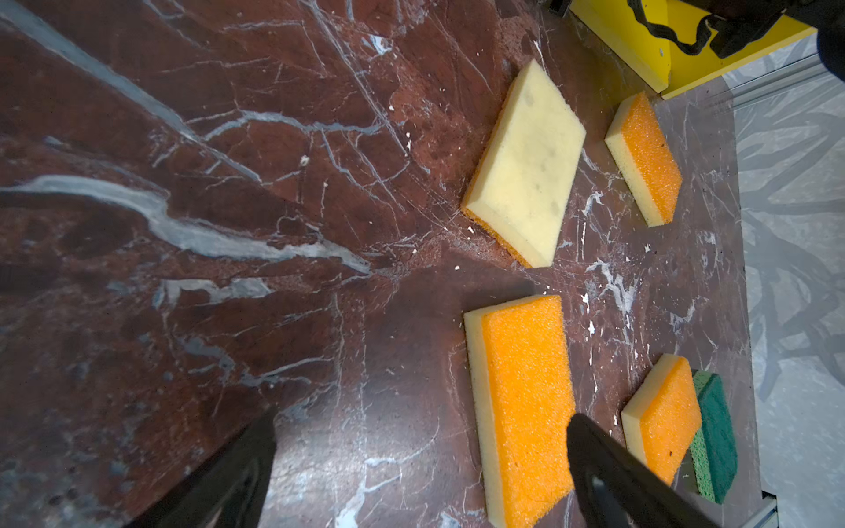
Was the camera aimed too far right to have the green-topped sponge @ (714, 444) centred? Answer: no
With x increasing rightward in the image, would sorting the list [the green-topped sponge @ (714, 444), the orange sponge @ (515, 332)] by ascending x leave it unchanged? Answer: no
